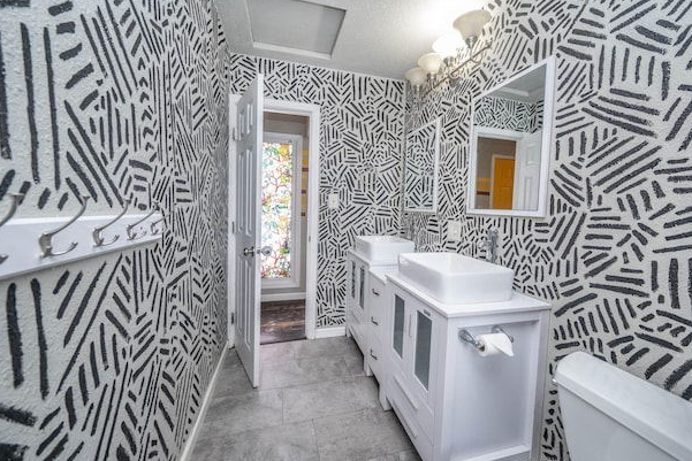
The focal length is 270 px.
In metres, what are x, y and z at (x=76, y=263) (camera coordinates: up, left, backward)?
(-0.07, 0.59, -0.61)

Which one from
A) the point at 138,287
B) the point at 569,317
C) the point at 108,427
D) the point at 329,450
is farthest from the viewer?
the point at 329,450

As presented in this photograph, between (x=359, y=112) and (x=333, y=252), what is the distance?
52.1 inches

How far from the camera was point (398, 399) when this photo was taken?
142 cm

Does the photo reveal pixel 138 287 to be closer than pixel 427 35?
Yes

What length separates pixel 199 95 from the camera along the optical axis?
1420mm

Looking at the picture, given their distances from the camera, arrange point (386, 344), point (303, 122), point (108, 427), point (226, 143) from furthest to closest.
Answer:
1. point (303, 122)
2. point (226, 143)
3. point (386, 344)
4. point (108, 427)

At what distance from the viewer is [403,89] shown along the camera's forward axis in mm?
2509

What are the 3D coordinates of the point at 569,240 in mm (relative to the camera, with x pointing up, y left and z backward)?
(-42, -915, -1052)

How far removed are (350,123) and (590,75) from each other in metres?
1.74

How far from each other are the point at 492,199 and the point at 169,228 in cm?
158

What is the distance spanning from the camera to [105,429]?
71 cm

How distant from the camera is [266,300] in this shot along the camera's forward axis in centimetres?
340

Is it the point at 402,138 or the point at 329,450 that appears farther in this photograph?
the point at 402,138

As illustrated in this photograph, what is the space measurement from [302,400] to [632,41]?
225 centimetres

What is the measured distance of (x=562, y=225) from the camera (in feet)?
3.55

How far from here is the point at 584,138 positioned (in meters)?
1.00

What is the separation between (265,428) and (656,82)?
220 cm

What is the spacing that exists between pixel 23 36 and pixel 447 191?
1.90 metres

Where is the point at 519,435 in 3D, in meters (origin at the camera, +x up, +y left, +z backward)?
(-0.91, -0.77, -1.15)

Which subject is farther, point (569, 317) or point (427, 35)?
point (427, 35)

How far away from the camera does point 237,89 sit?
88.4 inches

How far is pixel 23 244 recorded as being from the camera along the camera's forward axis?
46 centimetres
